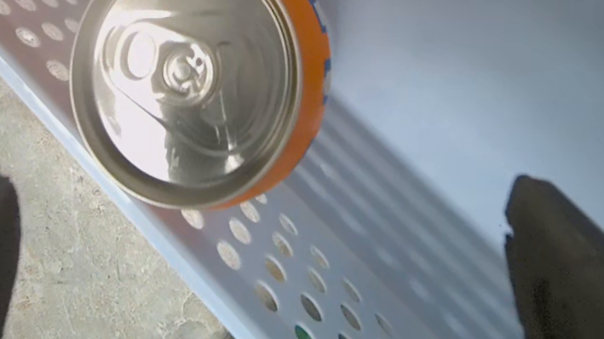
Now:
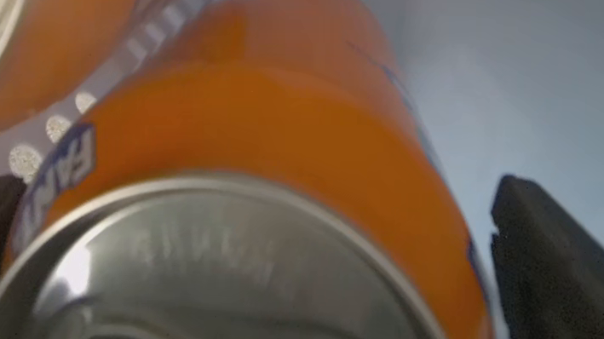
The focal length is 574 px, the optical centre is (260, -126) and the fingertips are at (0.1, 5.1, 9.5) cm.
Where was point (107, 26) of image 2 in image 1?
out of view
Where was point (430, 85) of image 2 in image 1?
[348, 23]
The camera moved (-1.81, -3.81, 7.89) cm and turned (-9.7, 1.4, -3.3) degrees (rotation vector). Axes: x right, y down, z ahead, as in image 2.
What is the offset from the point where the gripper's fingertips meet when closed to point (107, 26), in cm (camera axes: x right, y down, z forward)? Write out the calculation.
In image 1: out of view, so can't triangulate
Depth ≈ 7.5 cm
Right of the camera = (x - centre x) * depth / focal length = (107 - 260) * 7.5 / 574 = -2.0 cm
Down from the camera = (y - centre y) * depth / focal length = (26 - (-126)) * 7.5 / 574 = 2.0 cm
Offset = (right, down, depth) - fingertips = (-2.0, 2.0, 7.5) - (0.1, 5.1, 9.5) = (-2.1, -3.1, -2.0) cm
Between the fingers? no
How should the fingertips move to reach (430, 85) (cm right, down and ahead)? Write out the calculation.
In image 1: (348, 23)
Lens distortion: small
Without the rotation = (348, 23) rotated by (9.7, -1.4, 3.3) degrees = (326, -73)
Parallax in y = -73 - 85 = -158 px
Pixels from centre = -73 - (-126) = 53 px
Depth = (focal length * move down - pixels from centre * move ahead) / parallax = (574 * (-3.81) - 53 * 7.89) / (-158) = (-2186.94 - 418.17) / (-158) = -2605.11 / (-158) = 16.5 cm
Right of the camera ≈ 4.9 cm
Down from the camera ≈ 5.6 cm
Offset = (right, down, depth) - fingertips = (4.9, 5.6, 16.5) - (0.1, 5.1, 9.5) = (4.8, 0.5, 7.0) cm
Between the fingers? no
